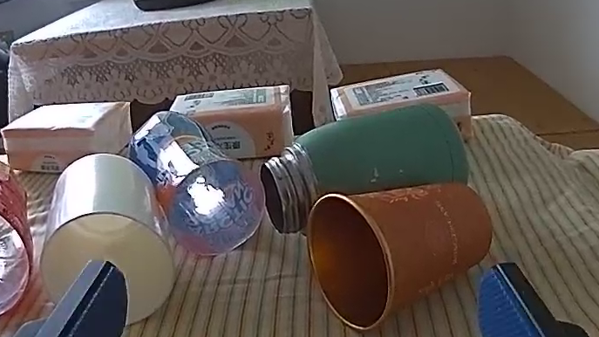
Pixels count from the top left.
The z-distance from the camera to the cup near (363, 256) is 0.299m.
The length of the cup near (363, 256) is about 0.100m.
